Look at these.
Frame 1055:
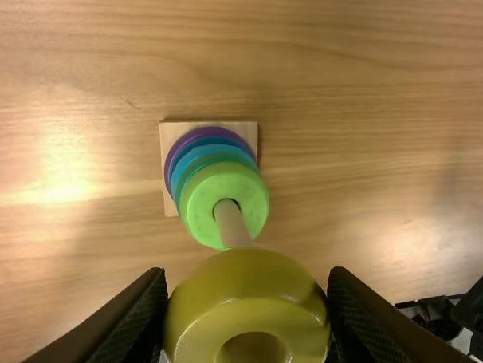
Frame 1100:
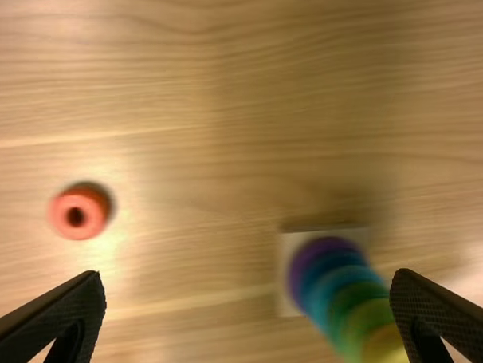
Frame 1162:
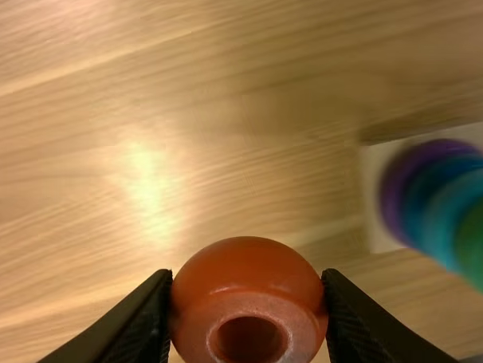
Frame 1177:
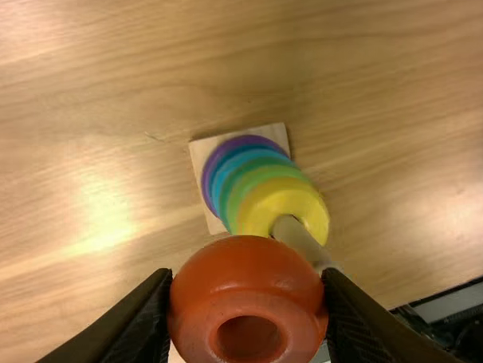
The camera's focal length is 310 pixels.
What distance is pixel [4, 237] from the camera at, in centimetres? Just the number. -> 26.9
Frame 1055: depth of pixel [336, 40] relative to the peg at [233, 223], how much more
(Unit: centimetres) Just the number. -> 12.1
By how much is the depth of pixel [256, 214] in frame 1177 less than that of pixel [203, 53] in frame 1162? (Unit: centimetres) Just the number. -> 3.4
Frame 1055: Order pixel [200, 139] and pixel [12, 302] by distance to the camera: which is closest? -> pixel [200, 139]
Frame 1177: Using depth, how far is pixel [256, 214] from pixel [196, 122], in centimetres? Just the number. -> 14.0
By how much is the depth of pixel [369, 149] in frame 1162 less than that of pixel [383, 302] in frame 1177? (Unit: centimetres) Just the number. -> 14.0
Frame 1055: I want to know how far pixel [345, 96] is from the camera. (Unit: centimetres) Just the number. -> 30.1
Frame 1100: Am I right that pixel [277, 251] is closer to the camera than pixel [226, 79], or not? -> Nope.
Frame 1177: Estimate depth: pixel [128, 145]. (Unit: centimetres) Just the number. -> 26.8
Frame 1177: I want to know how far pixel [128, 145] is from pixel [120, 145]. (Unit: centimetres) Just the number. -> 0.6
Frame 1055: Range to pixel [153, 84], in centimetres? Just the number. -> 26.6
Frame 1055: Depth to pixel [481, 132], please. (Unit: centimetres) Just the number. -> 34.3
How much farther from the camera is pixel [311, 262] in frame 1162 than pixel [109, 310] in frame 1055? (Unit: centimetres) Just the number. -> 18.5
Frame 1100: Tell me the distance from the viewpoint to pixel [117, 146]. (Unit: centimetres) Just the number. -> 25.6
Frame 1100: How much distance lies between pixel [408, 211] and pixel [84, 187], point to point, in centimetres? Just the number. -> 30.3
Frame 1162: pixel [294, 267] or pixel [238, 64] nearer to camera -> pixel [294, 267]
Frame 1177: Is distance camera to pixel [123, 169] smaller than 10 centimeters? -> Nope.
